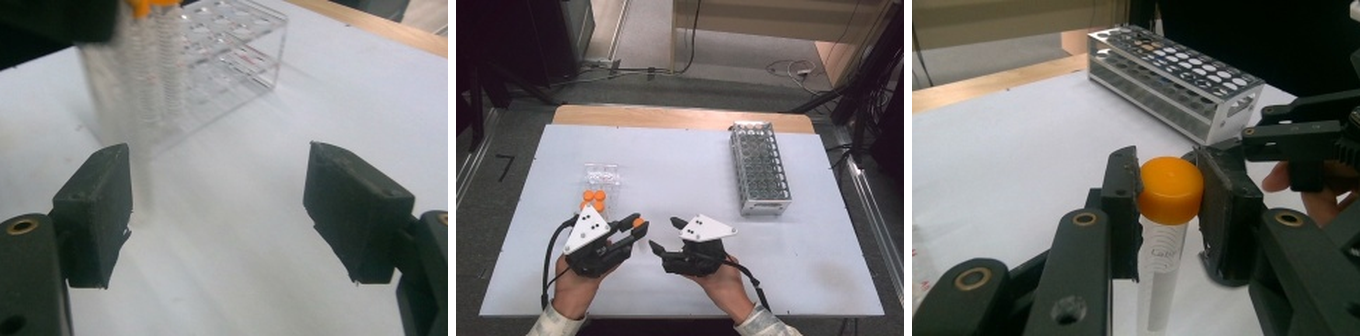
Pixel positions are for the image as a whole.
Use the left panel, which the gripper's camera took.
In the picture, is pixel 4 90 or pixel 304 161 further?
pixel 4 90

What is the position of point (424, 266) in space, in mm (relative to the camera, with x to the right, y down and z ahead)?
(41, 20, 66)

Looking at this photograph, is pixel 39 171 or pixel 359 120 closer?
pixel 39 171

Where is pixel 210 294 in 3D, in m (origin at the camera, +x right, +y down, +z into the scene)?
(-0.008, 0.075, 0.180)

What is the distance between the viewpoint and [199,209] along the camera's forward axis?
21.9 cm

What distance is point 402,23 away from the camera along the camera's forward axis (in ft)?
6.53

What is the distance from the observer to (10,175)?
0.23 meters

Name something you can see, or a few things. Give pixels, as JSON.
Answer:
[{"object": "clear rack", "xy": [209, 63]}]

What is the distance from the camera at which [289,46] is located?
37.4cm

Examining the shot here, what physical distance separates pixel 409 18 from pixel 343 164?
7.968 ft

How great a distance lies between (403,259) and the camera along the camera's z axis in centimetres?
7.4

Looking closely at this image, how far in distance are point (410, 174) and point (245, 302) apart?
165 millimetres

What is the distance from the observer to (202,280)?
0.18 m

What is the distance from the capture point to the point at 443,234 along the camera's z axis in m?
0.07

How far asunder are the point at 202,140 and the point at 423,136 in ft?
0.62

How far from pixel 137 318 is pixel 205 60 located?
18.0 centimetres

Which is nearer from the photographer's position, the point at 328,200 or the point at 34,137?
the point at 328,200

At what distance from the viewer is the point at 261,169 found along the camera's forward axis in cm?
24.5
